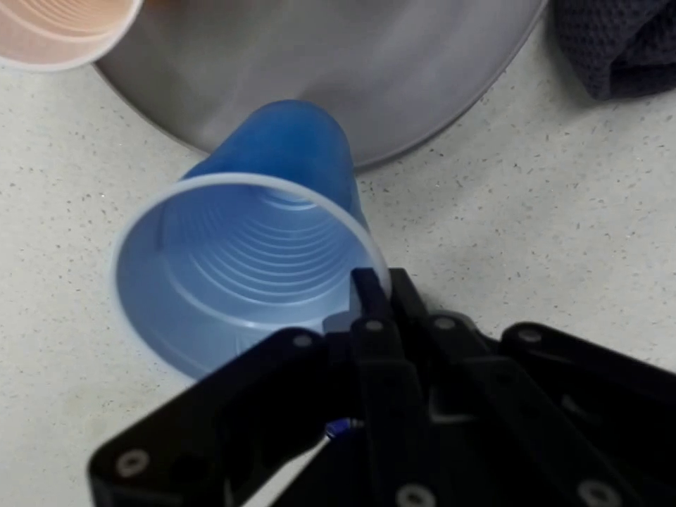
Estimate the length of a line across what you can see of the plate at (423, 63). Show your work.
Physical size ~ 21.4 cm
Opposite edges: (111, 84), (492, 84)
Size in the image = 492 - 111 = 381 px
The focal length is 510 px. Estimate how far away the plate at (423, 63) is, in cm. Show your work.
Depth = focal length * physical size / size in the image = 510 * 21.4 / 381 = 28.6 cm
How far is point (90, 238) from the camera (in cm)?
36.5
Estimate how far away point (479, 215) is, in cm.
33.4
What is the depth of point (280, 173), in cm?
14.4
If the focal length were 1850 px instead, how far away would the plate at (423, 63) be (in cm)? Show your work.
Depth = focal length * physical size / size in the image = 1850 * 21.4 / 381 = 103.9 cm
